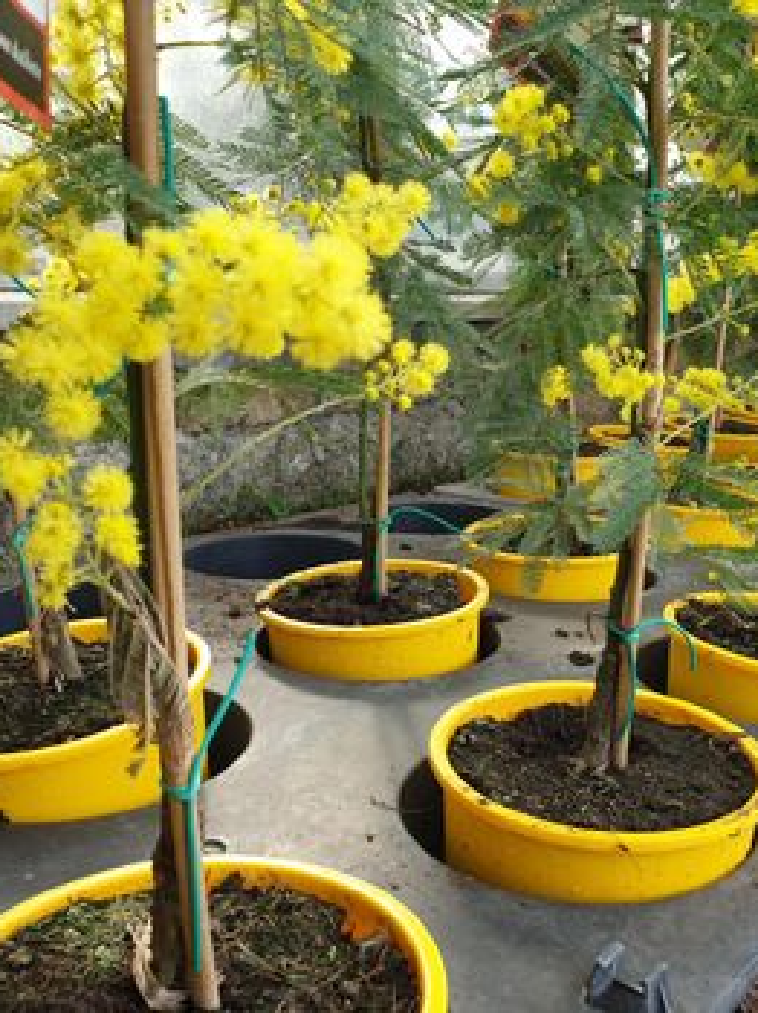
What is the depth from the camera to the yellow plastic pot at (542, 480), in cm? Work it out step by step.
Opposite edges: (490, 475), (595, 481)
Actual size parallel to the image plane ≈ 29.4 cm
Apparent size = √((595 - 490)² + (481 - 475)²) = 105 px
Focal length ≈ 930 px
Depth = focal length × actual size / apparent size = 930 × 29.4 / 105 = 260.4 cm
